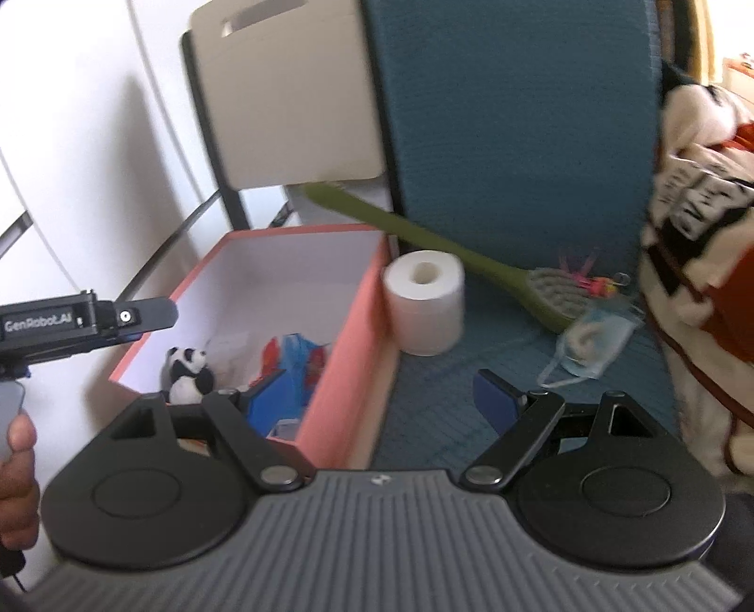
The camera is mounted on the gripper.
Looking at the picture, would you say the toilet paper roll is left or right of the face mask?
left

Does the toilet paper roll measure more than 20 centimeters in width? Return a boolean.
false

